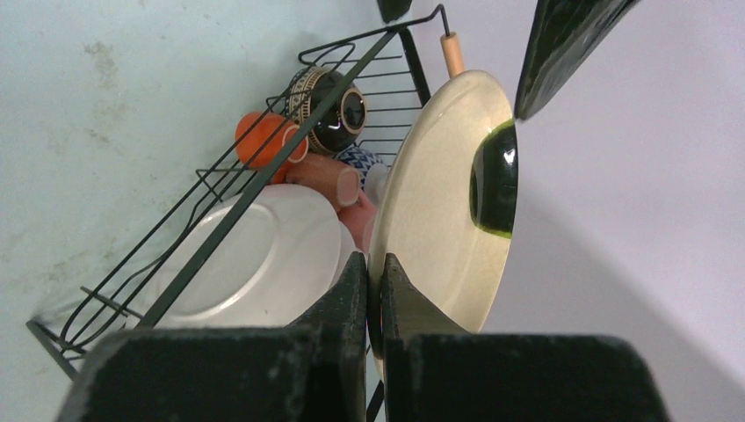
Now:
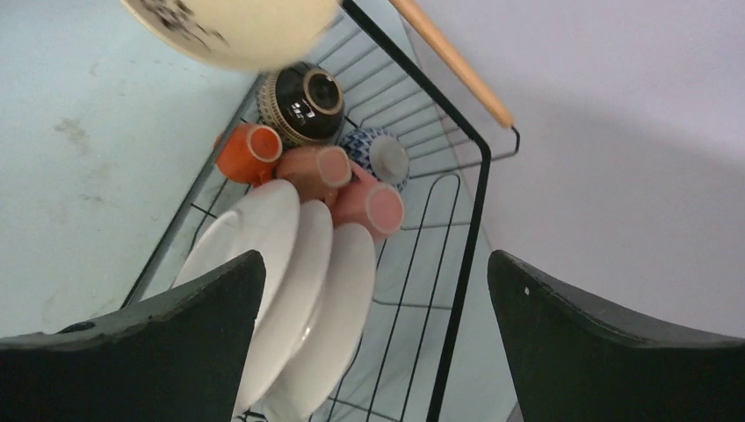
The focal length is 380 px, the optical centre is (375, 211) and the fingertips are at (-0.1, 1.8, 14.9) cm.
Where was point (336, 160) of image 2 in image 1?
[352, 183]
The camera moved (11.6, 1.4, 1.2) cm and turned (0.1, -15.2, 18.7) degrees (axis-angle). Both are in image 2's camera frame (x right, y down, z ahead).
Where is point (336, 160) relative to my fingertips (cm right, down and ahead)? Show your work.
In image 1: (352, 183)
Lens distortion: small
Without the rotation = (352, 183) rotated by (-0.1, 15.2, -18.7) degrees = (444, 176)
Parallax in x = 444 - 336 = 108 px
Pixels from centre = 444 - 375 = 69 px
Depth = (focal length * move right - pixels from centre * move ahead) / parallax = (380 * 11.6 - 69 * 1.2) / 108 = (4408 - 82.8) / 108 = 4325.2 / 108 = 40.0 cm
Right of the camera = (x - centre x) * depth / focal length = (336 - 375) * 40.0 / 380 = -4.1 cm
Down from the camera = (y - centre y) * depth / focal length = (160 - 211) * 40.0 / 380 = -5.4 cm
Offset = (right, down, depth) - fingertips = (-4.1, -5.4, 40.0) - (-0.1, 1.8, 14.9) = (-4.0, -7.2, 25.1) cm
Would closing now pinch that exact spot? no
